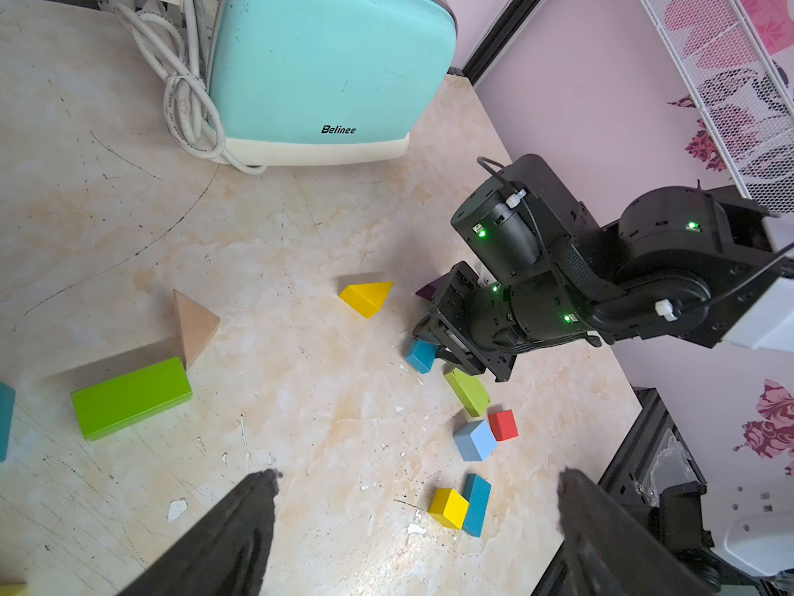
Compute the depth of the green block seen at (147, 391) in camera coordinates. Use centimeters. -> 23.5 cm
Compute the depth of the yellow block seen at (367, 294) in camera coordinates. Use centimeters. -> 36.4 cm
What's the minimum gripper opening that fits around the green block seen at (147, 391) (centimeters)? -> 3.1 cm
